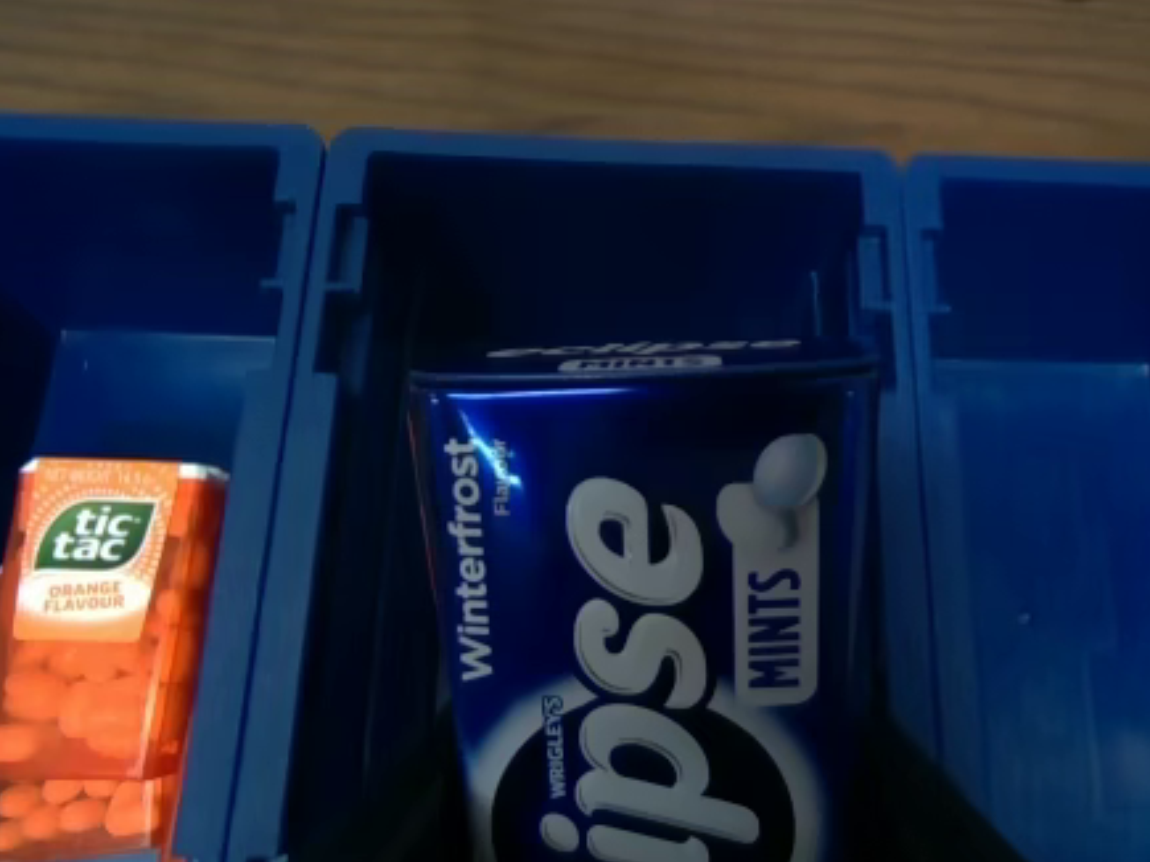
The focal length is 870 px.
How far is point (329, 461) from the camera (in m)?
0.13
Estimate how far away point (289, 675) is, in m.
0.12
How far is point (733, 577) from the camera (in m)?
0.07
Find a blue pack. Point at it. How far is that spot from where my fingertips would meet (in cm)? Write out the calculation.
Where the fingertips would meet: at (687, 705), depth: about 9.9 cm
Blue pack: at (646, 466), depth: about 6.9 cm
Ahead = object depth - fingertip depth = 6.9 - 9.9 = -3.0 cm
Right of the fingertips: about -0.3 cm
Down from the fingertips: about -2.8 cm
Distance = sqrt(ahead^2 + right^2 + down^2) = sqrt((-3.0)^2 + (-0.3)^2 + (-2.8)^2) = 4.1 cm
